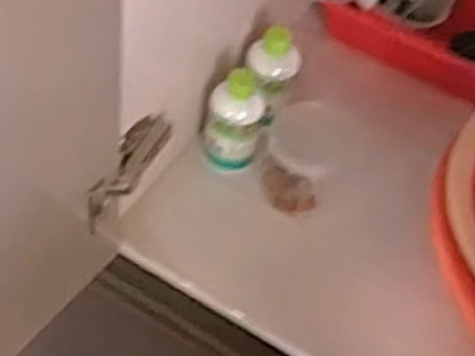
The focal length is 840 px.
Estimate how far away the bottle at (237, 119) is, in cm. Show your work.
Edge pixels: (243, 67), (225, 171)
Real size ~ 10.7 cm
Size in the image = sqrt((243 - 225)**2 + (171 - 67)**2) = 106 px
Depth = focal length * real size / size in the image = 840 * 10.7 / 106 = 84.8 cm
